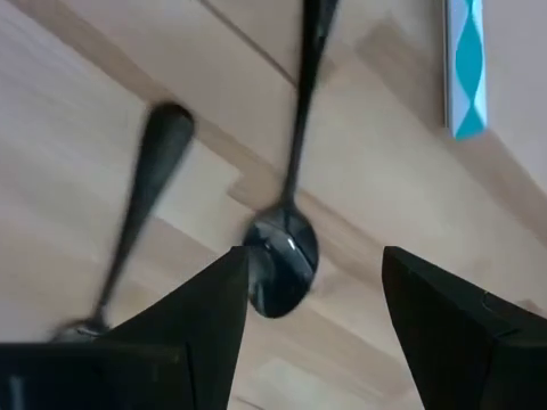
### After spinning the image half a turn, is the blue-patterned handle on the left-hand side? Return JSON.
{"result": "yes"}

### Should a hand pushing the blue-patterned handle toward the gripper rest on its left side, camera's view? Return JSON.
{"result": "no"}

